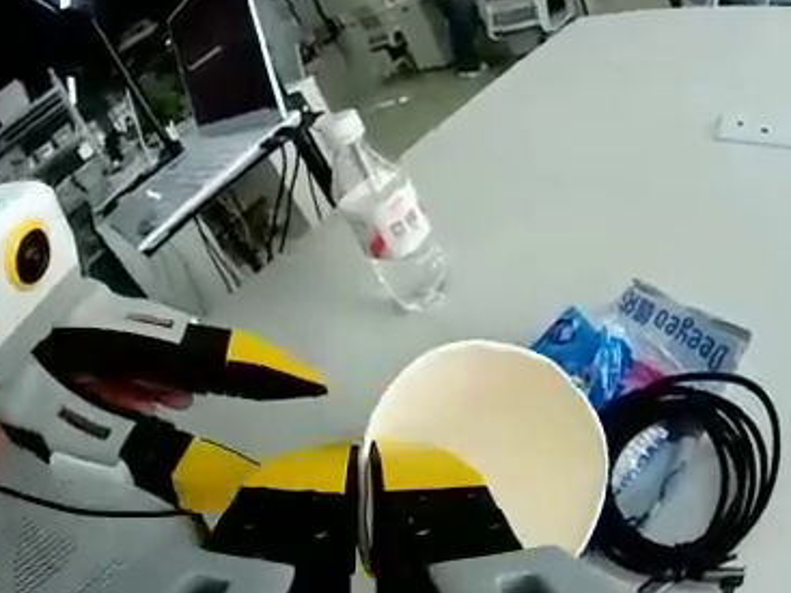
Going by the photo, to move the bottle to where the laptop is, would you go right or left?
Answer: left
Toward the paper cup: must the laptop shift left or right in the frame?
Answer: right
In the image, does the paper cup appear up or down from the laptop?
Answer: down
